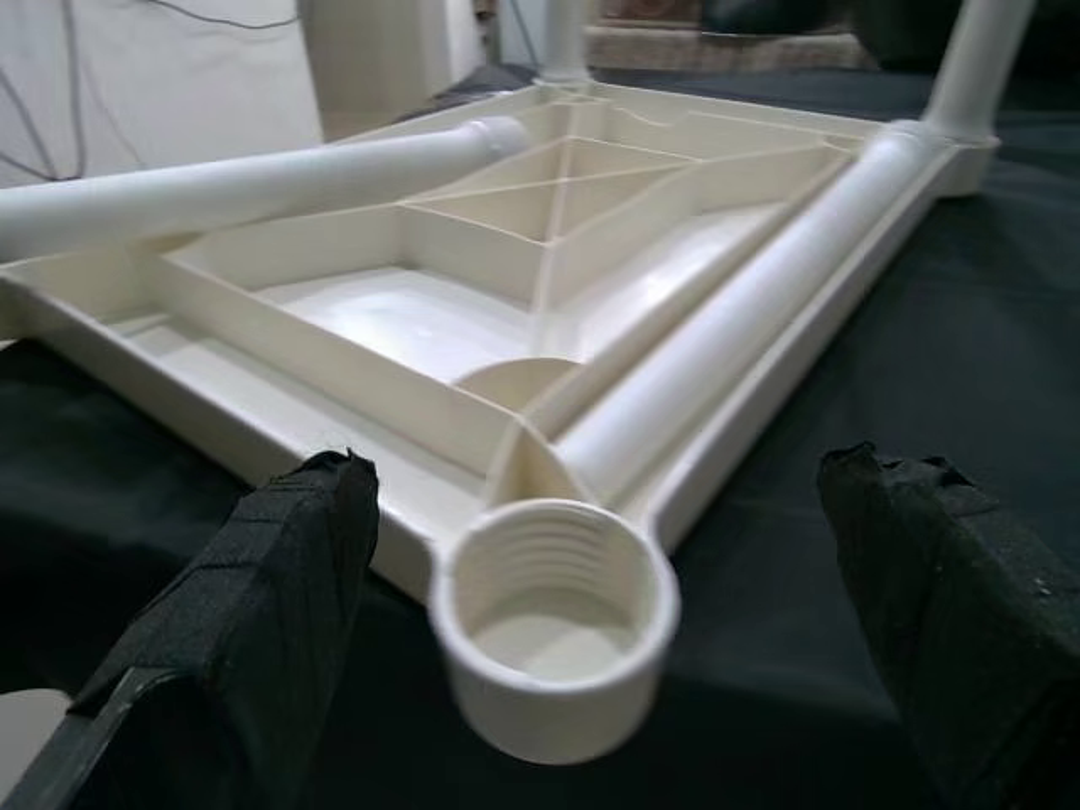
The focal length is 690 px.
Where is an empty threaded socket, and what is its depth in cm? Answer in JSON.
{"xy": [556, 616], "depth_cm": 17.0}
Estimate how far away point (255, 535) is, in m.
0.075
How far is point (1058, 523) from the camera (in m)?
0.225
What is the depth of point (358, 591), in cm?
9.5
